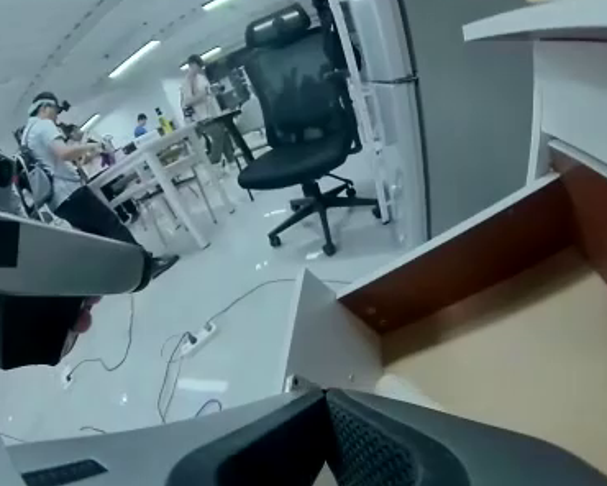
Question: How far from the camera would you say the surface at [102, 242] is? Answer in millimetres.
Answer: 102

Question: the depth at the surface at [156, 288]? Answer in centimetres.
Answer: 150.9

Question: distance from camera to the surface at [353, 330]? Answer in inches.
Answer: 11.0

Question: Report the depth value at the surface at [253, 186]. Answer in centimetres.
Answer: 109.2

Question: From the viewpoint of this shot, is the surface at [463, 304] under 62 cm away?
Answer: yes

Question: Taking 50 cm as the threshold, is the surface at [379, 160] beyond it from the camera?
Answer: yes

